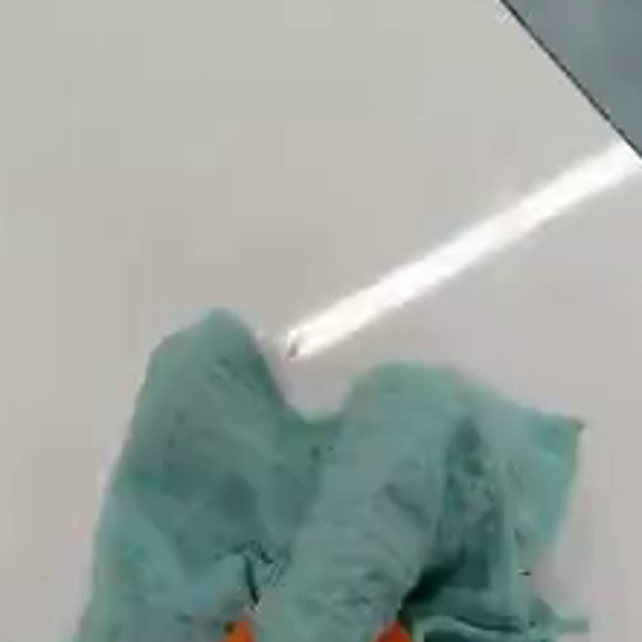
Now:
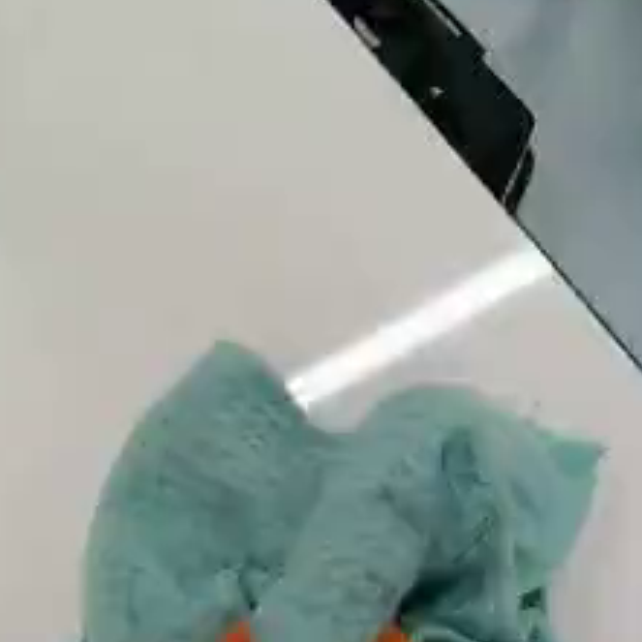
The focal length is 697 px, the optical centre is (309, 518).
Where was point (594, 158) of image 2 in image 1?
[588, 79]
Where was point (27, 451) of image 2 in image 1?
[40, 189]
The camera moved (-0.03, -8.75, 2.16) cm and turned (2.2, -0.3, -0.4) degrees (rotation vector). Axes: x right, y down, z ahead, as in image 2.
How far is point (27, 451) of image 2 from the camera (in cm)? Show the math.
Same point in image 1: (40, 189)
Lens distortion: small
With the camera's turn undone = (40, 189) rotated by (-2.2, 0.3, 0.4) degrees = (51, 220)
Parallax in y = 220 − 451 = -231 px
Pixels from centre = 220 − 518 = -298 px
Depth = (focal length × move down − pixels from centre × move ahead) ÷ parallax = (697 × (-8.75) − (-298) × 2.16) ÷ (-231) = (-6098.75 − (-643.68)) ÷ (-231) = -5455.07 ÷ (-231) = 23.6 cm
